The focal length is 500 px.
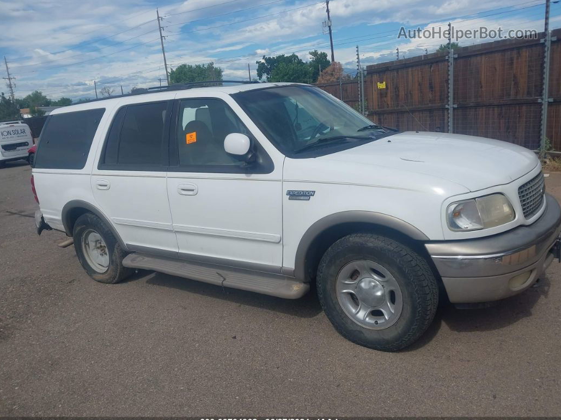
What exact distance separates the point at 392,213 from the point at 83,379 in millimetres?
2590

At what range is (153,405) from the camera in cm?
335

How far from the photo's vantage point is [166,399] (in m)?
3.39

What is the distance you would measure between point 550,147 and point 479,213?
303 inches

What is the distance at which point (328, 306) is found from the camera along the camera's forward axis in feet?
12.6

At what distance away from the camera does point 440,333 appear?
3.87 metres

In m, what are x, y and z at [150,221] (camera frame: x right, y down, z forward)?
(-1.26, 0.11, 4.86)

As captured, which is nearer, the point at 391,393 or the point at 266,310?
the point at 391,393

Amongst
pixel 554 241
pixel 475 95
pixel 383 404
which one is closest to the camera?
pixel 383 404

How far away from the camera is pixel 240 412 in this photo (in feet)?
10.5

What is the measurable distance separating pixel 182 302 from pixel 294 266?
1.62 meters

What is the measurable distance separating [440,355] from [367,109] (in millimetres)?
12014

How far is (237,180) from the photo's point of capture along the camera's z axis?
413cm

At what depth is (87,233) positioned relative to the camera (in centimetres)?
578

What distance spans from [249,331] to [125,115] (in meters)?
2.57

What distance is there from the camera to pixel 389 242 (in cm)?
348

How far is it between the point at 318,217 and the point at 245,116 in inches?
44.1

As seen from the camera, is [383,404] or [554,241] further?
[554,241]

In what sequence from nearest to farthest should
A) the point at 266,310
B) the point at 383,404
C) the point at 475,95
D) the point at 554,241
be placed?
the point at 383,404 → the point at 554,241 → the point at 266,310 → the point at 475,95

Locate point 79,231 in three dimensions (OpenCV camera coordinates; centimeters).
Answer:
(-229, 24, 573)

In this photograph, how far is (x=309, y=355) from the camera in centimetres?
377

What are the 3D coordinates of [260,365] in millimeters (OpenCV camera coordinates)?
(-151, 1150, 3715)

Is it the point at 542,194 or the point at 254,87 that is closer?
the point at 542,194
